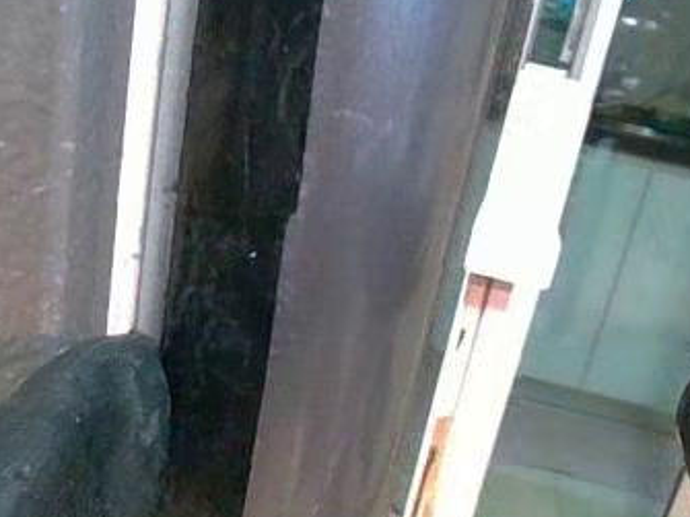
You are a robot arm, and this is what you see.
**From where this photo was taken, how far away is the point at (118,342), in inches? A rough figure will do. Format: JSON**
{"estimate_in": 4}

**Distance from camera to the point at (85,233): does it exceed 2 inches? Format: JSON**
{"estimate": true}

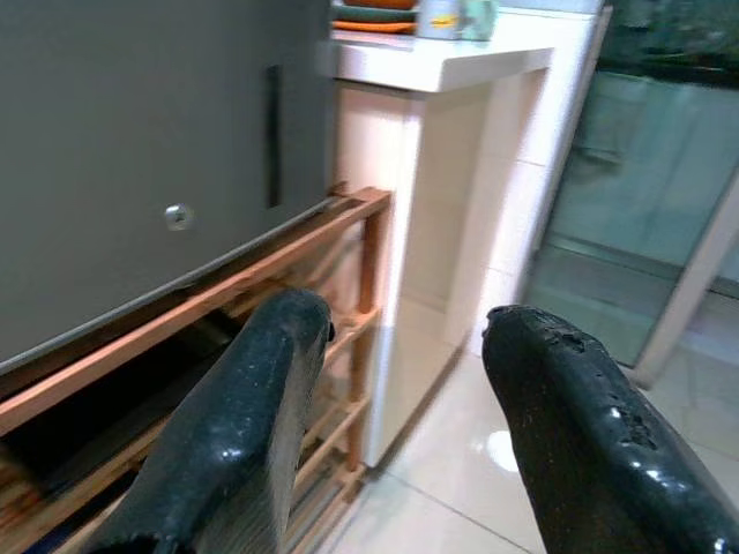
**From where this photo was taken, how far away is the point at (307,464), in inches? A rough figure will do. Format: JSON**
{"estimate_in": 27}

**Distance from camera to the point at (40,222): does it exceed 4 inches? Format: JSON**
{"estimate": true}

